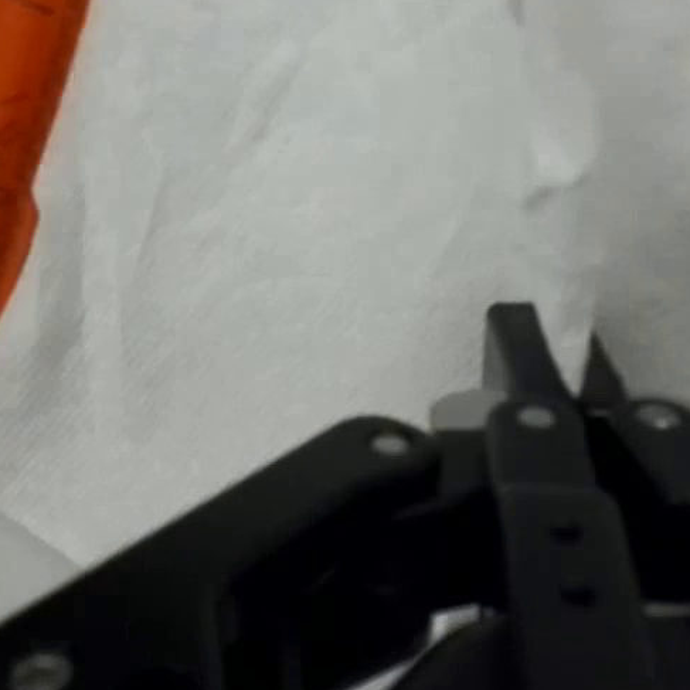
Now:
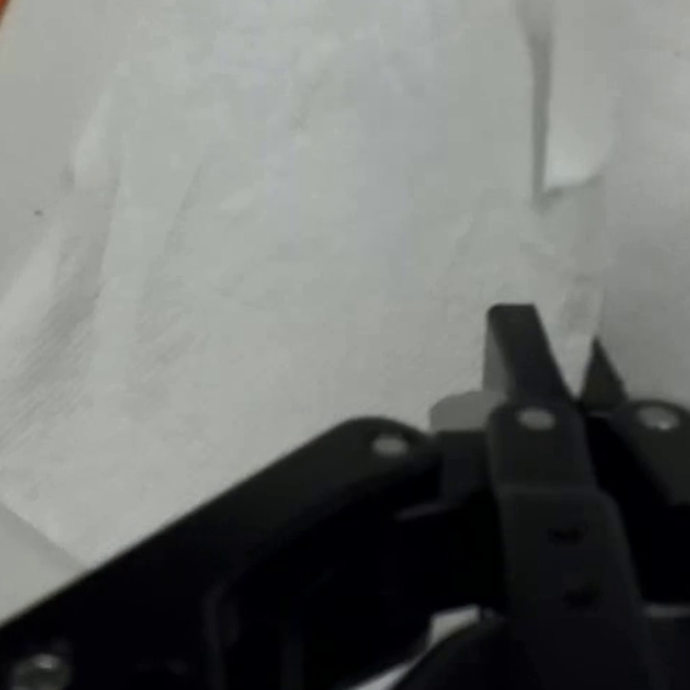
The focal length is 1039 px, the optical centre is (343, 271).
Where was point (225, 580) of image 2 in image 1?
on the gripper
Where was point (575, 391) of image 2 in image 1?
on the gripper
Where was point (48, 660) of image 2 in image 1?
on the gripper
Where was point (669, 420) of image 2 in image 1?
on the gripper
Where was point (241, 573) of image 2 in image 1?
on the gripper
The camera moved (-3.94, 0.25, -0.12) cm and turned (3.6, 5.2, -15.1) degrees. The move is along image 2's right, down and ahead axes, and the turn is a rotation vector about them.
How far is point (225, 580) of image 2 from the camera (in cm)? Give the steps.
Same point in image 1: it moves with the camera, so can't triangulate
Depth by eye ≈ 9.6 cm
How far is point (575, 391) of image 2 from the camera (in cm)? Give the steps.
Same point in image 1: it moves with the camera, so can't triangulate
Depth by eye ≈ 13.8 cm
